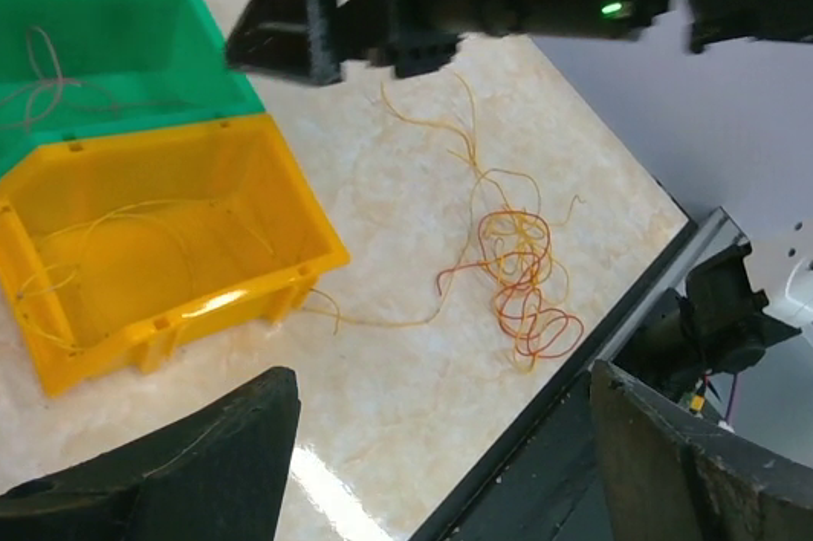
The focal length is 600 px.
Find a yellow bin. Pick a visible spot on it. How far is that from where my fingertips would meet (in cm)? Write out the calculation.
Where the fingertips would meet: pixel (441, 379), depth ≈ 14.9 cm
Yellow bin: pixel (132, 246), depth ≈ 39.7 cm
Forward = object depth − fingertip depth = 39.7 − 14.9 = 24.8 cm
Right of the fingertips ≈ -20.5 cm
Down from the fingertips ≈ -5.6 cm
Straight-line distance = √(forward² + right² + down²) = √(24.8² + (-20.5)² + (-5.6)²) = 32.7 cm
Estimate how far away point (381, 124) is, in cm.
56.6
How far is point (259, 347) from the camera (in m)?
0.413
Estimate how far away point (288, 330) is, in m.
0.428
